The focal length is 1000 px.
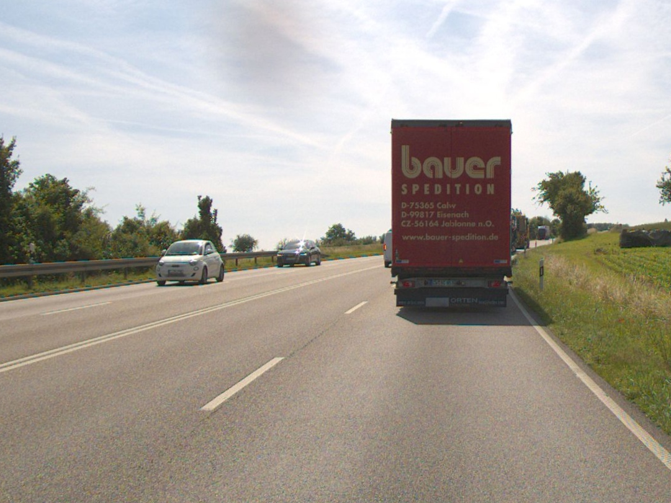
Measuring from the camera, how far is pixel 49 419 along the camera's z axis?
29.2 ft

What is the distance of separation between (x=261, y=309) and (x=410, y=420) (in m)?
14.5

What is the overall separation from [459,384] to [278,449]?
149 inches

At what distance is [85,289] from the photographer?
33.1 m

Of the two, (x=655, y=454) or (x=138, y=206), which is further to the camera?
(x=138, y=206)

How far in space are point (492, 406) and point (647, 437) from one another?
1.72 metres

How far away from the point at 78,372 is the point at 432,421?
17.2 ft

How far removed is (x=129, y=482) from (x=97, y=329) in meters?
12.1

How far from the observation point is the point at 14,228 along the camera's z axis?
117 ft

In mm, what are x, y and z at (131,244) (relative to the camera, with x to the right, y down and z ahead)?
(-9005, -316, 45872)

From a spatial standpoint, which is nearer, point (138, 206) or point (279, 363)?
point (279, 363)

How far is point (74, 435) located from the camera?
26.7ft

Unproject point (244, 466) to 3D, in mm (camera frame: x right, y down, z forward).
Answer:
(-609, 1387, 6932)

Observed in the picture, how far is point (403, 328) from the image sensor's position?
57.1ft

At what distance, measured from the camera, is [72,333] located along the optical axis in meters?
17.7

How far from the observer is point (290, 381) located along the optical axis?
1108 cm

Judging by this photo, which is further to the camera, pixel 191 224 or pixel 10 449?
pixel 191 224

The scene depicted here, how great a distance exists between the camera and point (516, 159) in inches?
810

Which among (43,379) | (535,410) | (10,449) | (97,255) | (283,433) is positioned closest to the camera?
(10,449)

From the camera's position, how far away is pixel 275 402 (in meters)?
9.62

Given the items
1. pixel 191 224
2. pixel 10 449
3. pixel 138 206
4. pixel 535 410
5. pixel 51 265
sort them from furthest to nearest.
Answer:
pixel 191 224, pixel 138 206, pixel 51 265, pixel 535 410, pixel 10 449

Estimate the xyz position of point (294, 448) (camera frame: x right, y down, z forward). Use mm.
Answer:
(-296, 1390, 7511)

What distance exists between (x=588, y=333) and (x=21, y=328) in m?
10.2
